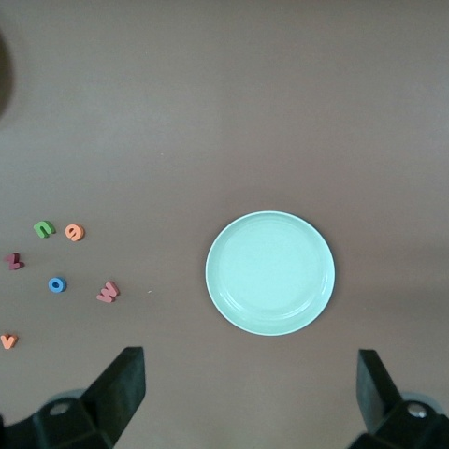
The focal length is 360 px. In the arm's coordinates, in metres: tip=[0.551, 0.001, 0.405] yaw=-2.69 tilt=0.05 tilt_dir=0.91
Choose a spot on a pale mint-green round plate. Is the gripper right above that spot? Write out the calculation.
Pale mint-green round plate: at (270, 262)
Spot straight below the gripper: (280, 229)
Offset right in the image ≈ -0.016 m
Offset up in the image ≈ -0.054 m
Image right, in the arm's axes = (cos(yaw), sin(yaw)) = (cos(-2.69), sin(-2.69)) = (-0.900, -0.436)
Image up, in the arm's axes = (-sin(yaw), cos(yaw)) = (0.436, -0.900)
Move = offset right · image right + offset up · image up = -0.016 · (-0.900, -0.436) + (-0.054) · (0.436, -0.900) = (-0.009, 0.056) m
Target = tip + move = (0.551, 0.001) + (-0.009, 0.056) = (0.542, 0.057) m
Distance to move = √((-0.009)² + 0.056²) = 0.057 m
Lined up (within 0.02 m)? 0.057 ≥ 0.02, so no
